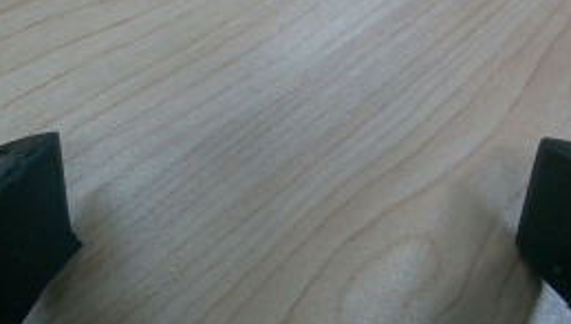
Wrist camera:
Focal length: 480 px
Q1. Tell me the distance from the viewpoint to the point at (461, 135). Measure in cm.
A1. ~11.0 cm

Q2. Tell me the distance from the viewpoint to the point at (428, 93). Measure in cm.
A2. ~11.4 cm

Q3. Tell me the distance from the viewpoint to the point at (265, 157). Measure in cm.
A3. ~10.5 cm

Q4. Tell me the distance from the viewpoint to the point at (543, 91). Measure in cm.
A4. ~11.6 cm

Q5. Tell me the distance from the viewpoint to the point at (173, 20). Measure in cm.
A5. ~11.7 cm

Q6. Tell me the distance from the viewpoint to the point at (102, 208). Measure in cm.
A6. ~9.8 cm

